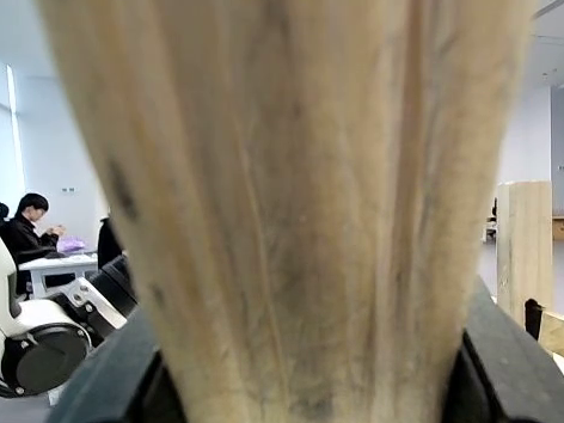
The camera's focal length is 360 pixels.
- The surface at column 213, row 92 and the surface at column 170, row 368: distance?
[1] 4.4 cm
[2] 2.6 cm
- [1]
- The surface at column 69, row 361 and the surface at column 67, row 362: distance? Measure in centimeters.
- 0.2 cm
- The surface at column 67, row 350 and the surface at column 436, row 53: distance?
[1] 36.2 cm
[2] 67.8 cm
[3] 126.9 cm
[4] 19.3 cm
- [1]
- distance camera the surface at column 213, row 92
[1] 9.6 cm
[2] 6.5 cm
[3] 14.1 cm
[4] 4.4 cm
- [4]
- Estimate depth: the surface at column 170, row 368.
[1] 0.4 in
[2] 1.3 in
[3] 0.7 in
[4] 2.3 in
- [4]
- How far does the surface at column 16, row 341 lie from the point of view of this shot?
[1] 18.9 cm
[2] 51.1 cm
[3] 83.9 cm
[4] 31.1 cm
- [4]
